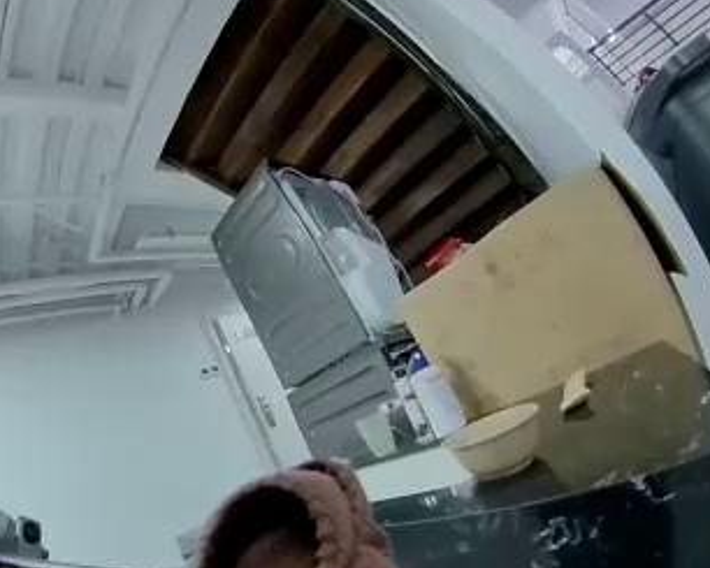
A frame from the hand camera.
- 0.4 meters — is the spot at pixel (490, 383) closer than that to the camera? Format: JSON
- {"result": false}
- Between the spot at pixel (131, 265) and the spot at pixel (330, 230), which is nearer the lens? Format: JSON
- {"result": "spot at pixel (330, 230)"}
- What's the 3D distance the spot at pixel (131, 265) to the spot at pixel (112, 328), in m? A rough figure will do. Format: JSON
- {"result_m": 0.6}
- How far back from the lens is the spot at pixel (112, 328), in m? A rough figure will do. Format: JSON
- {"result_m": 2.4}
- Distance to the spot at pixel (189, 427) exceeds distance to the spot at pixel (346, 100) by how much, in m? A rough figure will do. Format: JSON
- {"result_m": 0.4}
